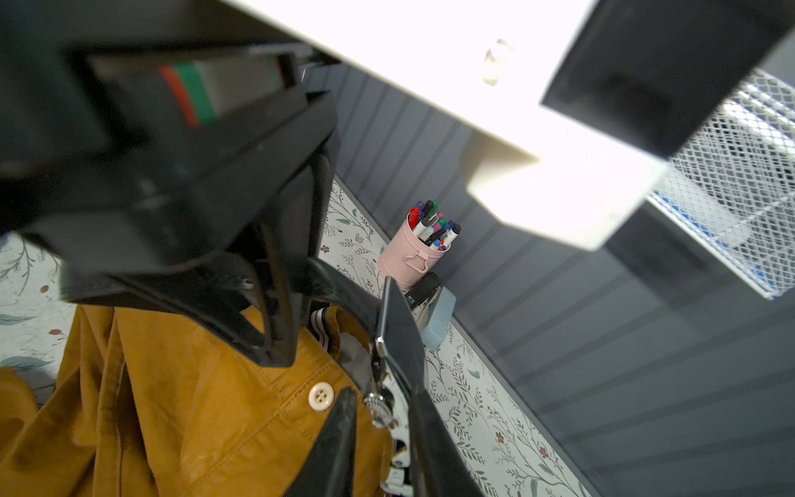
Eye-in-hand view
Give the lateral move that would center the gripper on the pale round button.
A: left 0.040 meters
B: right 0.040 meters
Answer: A
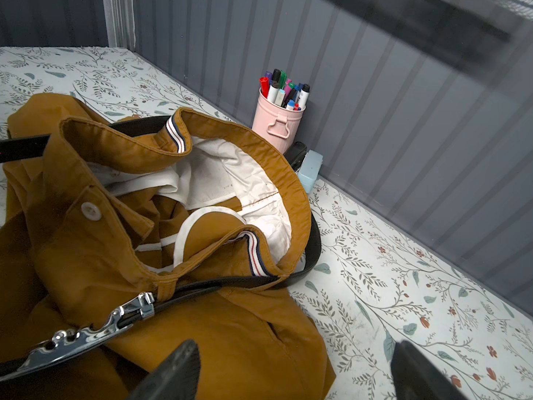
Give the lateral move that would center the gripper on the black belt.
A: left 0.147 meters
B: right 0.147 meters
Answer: A
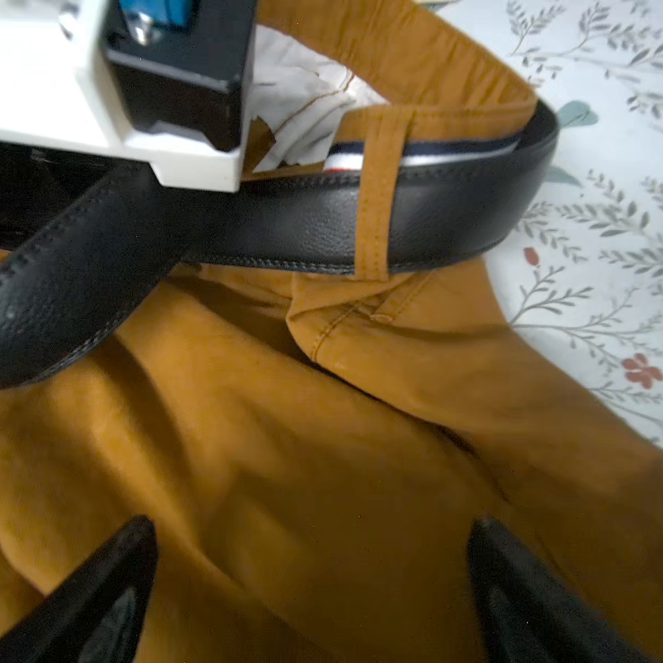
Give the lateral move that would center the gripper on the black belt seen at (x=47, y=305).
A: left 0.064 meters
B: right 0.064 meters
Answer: A
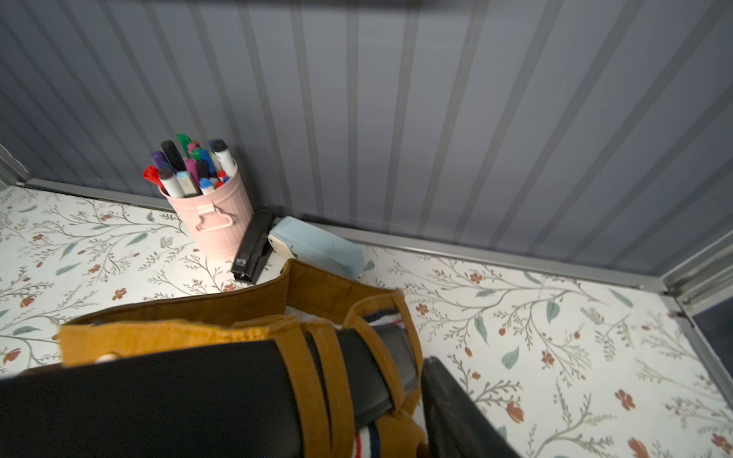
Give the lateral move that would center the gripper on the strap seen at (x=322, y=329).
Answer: left 0.011 meters
